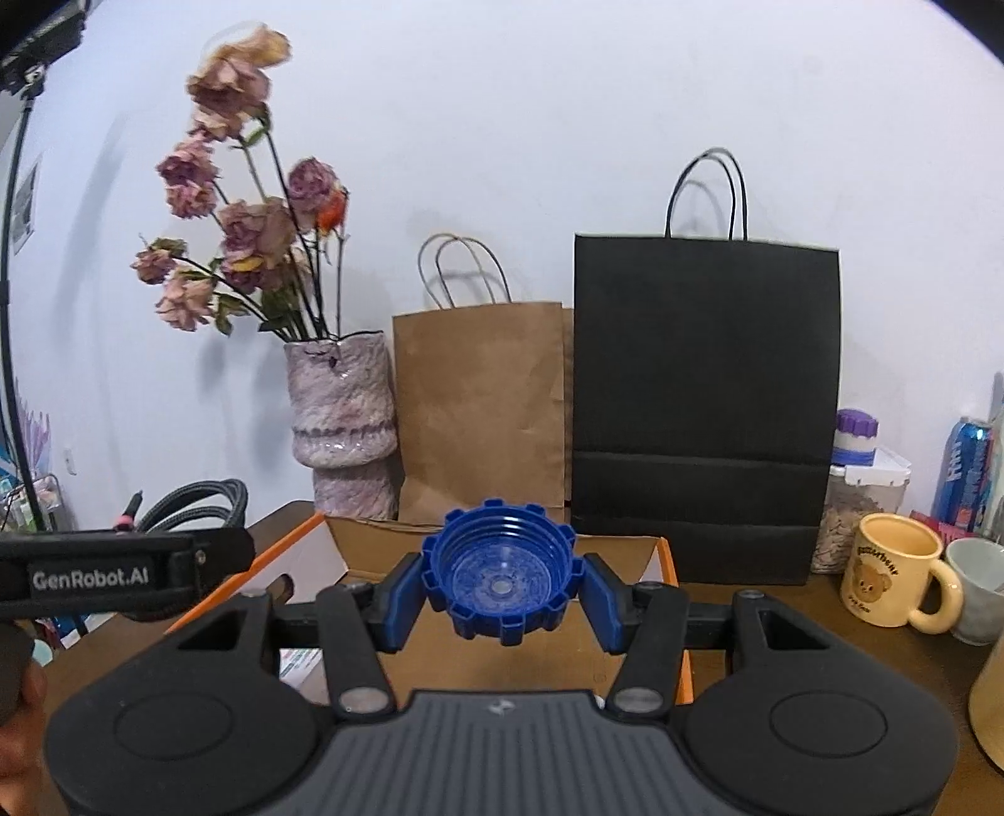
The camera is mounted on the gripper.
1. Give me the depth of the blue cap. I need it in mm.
About 143 mm
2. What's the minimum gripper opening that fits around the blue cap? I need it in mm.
About 46 mm
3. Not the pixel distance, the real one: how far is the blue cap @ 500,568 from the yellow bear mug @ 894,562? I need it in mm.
About 371 mm
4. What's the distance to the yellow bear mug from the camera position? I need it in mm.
About 287 mm
